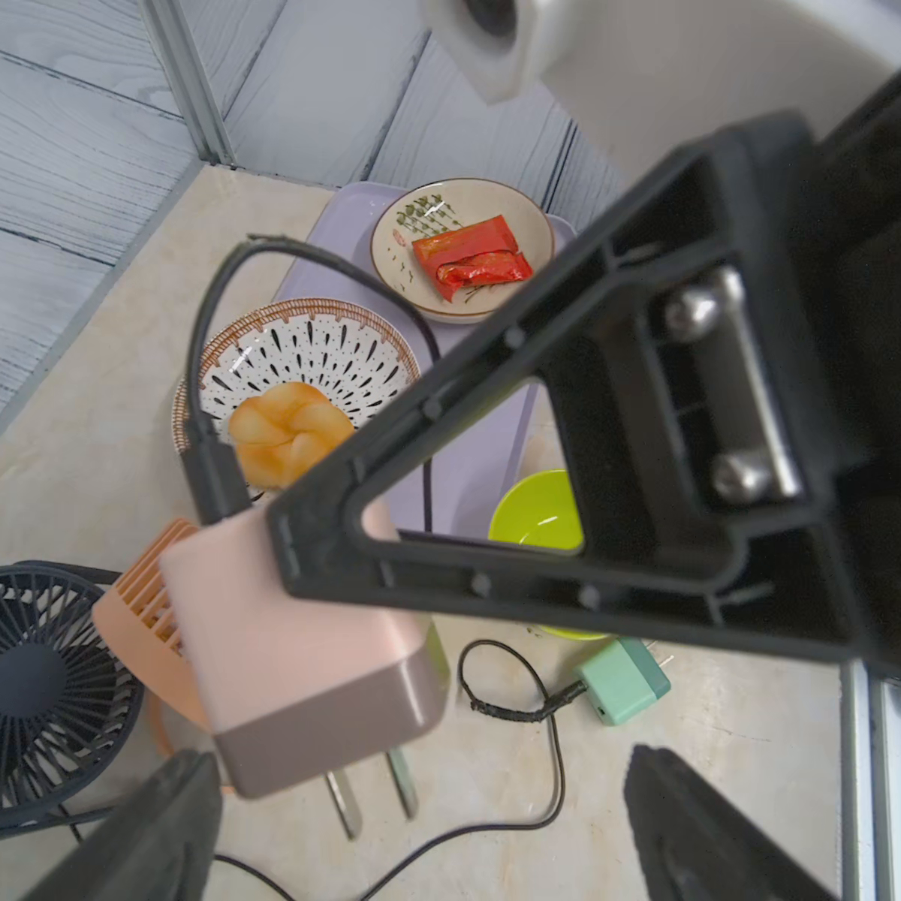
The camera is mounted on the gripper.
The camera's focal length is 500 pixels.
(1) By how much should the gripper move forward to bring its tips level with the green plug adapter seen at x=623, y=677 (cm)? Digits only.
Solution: 17
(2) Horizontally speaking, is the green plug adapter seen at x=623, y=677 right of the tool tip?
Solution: Yes.
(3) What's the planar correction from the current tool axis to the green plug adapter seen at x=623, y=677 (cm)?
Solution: 14 to the right, 17 down
